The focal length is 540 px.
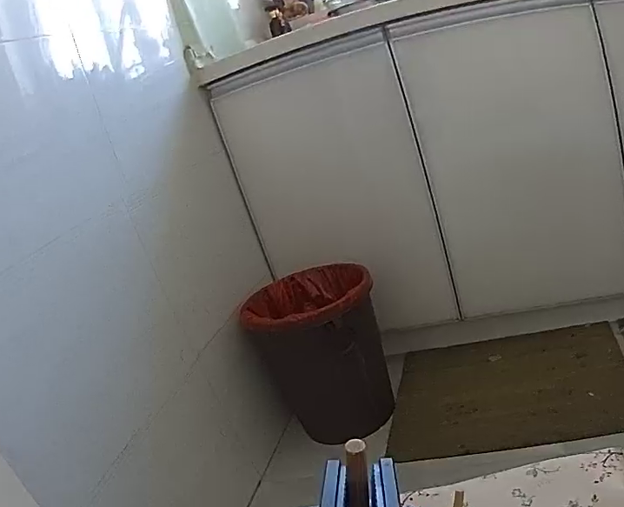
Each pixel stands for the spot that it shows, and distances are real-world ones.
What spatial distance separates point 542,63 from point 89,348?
0.912 m

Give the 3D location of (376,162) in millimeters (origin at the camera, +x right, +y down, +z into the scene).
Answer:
(128, -188, 1079)

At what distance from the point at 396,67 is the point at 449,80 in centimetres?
10.5

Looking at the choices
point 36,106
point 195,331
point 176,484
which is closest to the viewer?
point 36,106

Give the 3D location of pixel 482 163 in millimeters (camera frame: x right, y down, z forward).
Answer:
(332, -187, 1018)

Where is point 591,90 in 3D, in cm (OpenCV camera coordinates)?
(51.9, -33.5, 89.7)

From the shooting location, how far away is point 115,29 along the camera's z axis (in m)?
0.866

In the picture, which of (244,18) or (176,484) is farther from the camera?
(244,18)

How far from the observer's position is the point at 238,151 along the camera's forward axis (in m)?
1.154

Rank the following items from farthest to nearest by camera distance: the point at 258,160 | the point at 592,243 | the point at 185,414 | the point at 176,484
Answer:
the point at 258,160 > the point at 592,243 > the point at 185,414 > the point at 176,484

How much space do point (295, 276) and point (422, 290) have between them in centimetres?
27.9

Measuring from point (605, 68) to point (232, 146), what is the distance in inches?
30.75

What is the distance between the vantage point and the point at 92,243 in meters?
0.741

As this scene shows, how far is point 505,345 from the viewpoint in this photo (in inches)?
45.00

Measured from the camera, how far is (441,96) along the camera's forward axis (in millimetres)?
992

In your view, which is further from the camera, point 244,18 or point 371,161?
point 244,18

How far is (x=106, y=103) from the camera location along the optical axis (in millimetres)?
820

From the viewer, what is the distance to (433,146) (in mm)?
1036

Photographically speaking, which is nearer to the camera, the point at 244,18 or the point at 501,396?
the point at 501,396

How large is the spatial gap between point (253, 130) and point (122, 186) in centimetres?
37.7

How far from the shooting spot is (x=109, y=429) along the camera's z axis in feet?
2.235

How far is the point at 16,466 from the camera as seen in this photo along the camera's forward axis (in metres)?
0.523

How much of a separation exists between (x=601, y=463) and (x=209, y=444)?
2.182 feet
